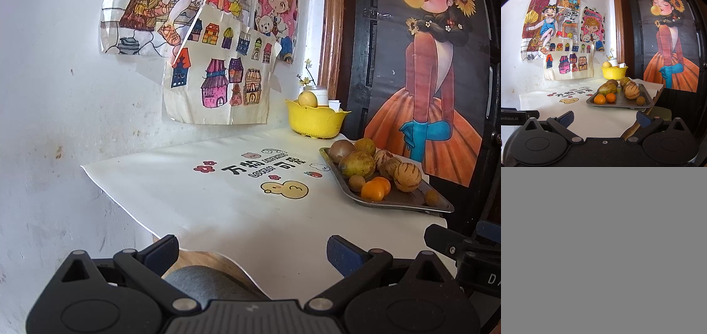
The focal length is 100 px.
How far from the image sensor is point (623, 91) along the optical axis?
42.7cm

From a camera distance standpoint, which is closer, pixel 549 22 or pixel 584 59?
pixel 549 22

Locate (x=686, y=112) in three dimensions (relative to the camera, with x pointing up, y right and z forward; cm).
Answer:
(-24.7, 83.1, 70.1)

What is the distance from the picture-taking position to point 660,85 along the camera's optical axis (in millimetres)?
533

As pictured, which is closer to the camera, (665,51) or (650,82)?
(650,82)

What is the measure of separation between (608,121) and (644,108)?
4.15 inches

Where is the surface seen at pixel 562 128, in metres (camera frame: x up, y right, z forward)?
(-0.032, -0.034, 0.067)

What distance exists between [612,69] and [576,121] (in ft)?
1.645

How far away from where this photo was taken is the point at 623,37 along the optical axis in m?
0.736

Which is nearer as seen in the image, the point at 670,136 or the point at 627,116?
the point at 670,136

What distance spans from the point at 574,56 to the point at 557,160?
2.049 feet

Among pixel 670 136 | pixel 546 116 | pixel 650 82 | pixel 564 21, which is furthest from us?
pixel 650 82

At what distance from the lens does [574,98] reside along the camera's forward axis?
0.349 meters

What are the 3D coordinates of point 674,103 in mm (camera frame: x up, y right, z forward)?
(-154, 693, 776)

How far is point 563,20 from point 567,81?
0.406m

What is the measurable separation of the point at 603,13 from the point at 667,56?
0.720m

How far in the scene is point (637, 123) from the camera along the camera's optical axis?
0.198 meters

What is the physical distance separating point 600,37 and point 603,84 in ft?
1.788

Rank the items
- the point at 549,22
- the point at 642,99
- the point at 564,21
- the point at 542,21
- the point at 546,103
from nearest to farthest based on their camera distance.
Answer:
the point at 642,99 < the point at 546,103 < the point at 542,21 < the point at 549,22 < the point at 564,21

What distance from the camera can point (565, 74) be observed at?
55.0 cm

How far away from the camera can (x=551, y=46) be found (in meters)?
0.441

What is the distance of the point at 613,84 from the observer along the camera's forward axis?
14.52 inches

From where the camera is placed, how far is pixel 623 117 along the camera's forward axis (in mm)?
223
